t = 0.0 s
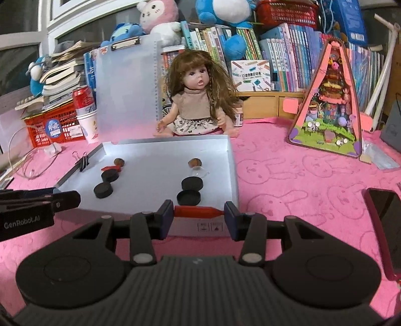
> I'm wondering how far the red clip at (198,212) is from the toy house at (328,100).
About 0.37 m.
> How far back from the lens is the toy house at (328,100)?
About 0.31 m.
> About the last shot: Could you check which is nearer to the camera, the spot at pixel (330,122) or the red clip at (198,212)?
The red clip at (198,212).
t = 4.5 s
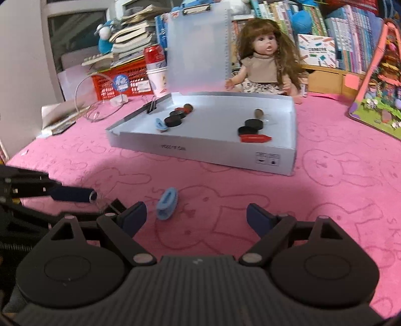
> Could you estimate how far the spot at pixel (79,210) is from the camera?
About 0.19 m.
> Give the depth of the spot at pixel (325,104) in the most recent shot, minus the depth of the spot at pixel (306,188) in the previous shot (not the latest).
0.14 m.
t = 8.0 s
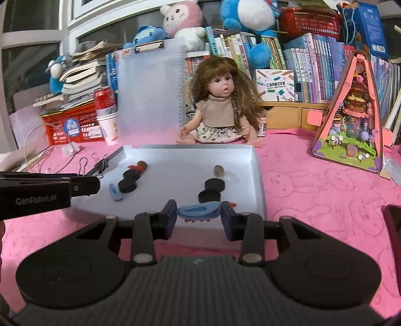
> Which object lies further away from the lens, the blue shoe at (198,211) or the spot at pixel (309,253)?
The blue shoe at (198,211).
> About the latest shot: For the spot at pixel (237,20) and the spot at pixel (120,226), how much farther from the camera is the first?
About 0.37 m.
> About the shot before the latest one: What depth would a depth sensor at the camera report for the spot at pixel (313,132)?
About 0.28 m.
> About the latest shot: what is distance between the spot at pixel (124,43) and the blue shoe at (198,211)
About 0.88 m.
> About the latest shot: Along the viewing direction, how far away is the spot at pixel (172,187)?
About 0.31 m.
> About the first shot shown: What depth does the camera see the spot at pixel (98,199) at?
About 0.27 m.
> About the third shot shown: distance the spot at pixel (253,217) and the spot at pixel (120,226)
About 0.07 m.
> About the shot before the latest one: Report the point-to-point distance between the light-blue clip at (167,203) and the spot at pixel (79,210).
About 0.12 m.
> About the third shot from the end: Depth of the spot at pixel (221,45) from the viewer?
About 0.52 m.
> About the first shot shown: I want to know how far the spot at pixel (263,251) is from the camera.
About 0.06 m.
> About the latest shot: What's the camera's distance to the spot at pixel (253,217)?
About 0.09 m.
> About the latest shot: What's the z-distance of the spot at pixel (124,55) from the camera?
About 0.50 m.
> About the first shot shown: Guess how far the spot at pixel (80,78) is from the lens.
About 0.49 m.
